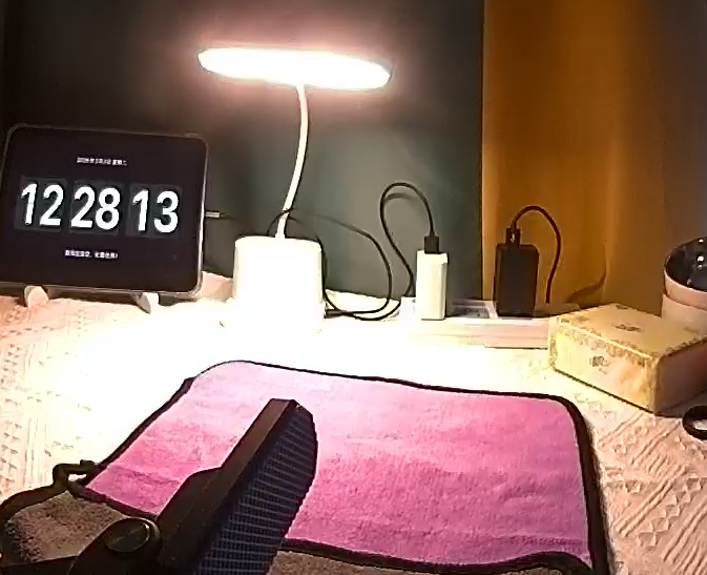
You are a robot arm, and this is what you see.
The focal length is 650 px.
What distance separates the tissue box near [633, 357] from the camera in m? Answer in a sentence. The camera is 0.463 meters from the tissue box near [633, 357].
Could you check which is nearer to the camera, the spot at [179, 560] or the spot at [364, 214]? Answer in a sentence. That's the spot at [179, 560].
What's the camera depth reading for the spot at [293, 179] in m? Tell me briefly. 0.649 meters or so.
What is the true 3D distance from the spot at [361, 395] to the spot at [179, 560] in m? Tell me briefly. Around 0.417 meters, point to point.
